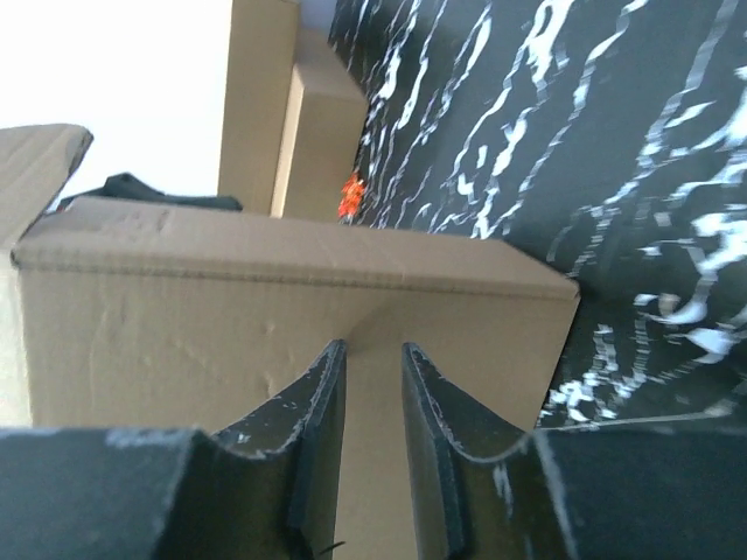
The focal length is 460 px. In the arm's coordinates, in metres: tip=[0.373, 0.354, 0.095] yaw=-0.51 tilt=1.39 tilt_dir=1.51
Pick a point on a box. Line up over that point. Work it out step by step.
Box: pixel (156, 315)
Going straight down, the gripper lands at: (554, 349)
Gap right in the image ≈ -0.012 m
Gap up in the image ≈ 0.008 m
Image right, in the arm's axes = (cos(yaw), sin(yaw)) = (cos(-0.51), sin(-0.51)) = (0.873, -0.488)
Image up, in the arm's axes = (-sin(yaw), cos(yaw)) = (0.488, 0.873)
Move = gap right × image right + gap up × image up = -0.012 × (0.873, -0.488) + 0.008 × (0.488, 0.873) = (-0.007, 0.013) m
Goal = tip + move = (0.373, 0.354) + (-0.007, 0.013) = (0.366, 0.367) m
Length of the move = √((-0.007)² + 0.013²) = 0.015 m
Lined up before the move (within 0.02 m)? 0.015 < 0.02, so yes
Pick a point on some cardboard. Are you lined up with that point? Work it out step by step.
Cardboard: pixel (263, 23)
Going straight down, the gripper lands at: (554, 349)
Gap right in the image ≈ -0.218 m
Gap up in the image ≈ 0.304 m
Image right, in the arm's axes = (cos(yaw), sin(yaw)) = (cos(-0.51), sin(-0.51)) = (0.873, -0.488)
Image up, in the arm's axes = (-sin(yaw), cos(yaw)) = (0.488, 0.873)
Move = gap right × image right + gap up × image up = -0.218 × (0.873, -0.488) + 0.304 × (0.488, 0.873) = (-0.042, 0.372) m
Goal = tip + move = (0.373, 0.354) + (-0.042, 0.372) = (0.331, 0.726) m
Length of the move = √((-0.042)² + 0.372²) = 0.374 m
Lined up (within 0.02 m)? 0.374 ≥ 0.02, so no
